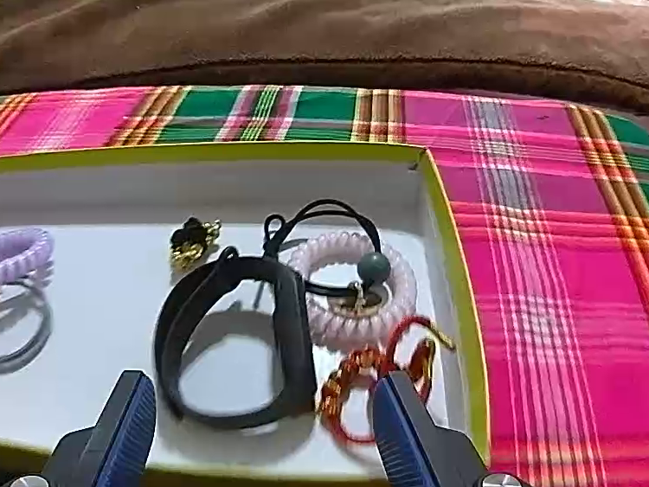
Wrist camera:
Is the width of the black wristband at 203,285 over 3 centimeters? (yes/no)
=> yes
which way does the white tray at 112,208 move in the image to get to the black wristband, up or down?
=> down
